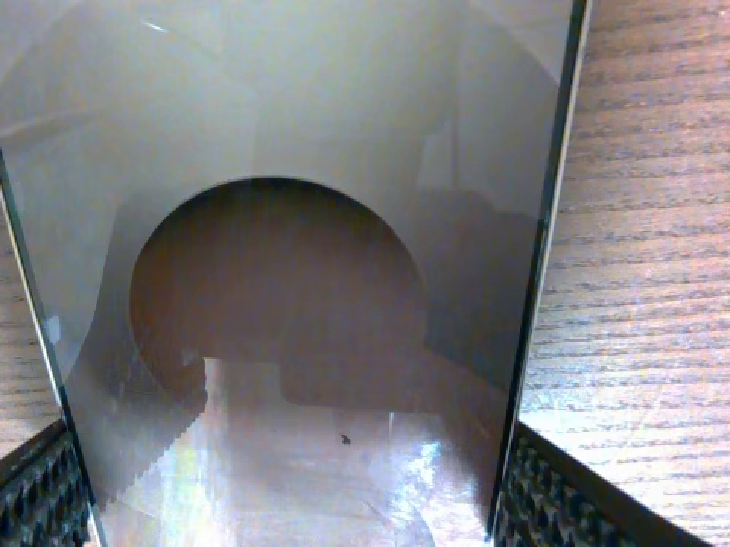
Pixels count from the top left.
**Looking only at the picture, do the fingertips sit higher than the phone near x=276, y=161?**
No.

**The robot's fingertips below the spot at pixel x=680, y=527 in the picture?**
No.

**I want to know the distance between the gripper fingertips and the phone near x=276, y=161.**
5.6 cm.

